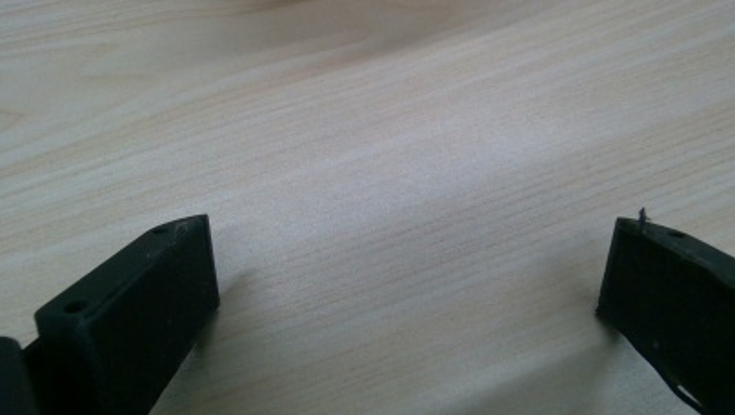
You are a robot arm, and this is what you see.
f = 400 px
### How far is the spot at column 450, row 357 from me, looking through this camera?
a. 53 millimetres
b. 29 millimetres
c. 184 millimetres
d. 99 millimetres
d

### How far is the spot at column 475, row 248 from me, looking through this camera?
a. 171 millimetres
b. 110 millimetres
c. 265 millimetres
b

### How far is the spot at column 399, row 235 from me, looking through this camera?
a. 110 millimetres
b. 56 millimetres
a

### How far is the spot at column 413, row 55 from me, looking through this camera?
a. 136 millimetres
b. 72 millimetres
a

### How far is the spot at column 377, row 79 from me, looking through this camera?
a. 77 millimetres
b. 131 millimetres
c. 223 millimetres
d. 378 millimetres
b

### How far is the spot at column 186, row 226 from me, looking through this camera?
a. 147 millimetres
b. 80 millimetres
b

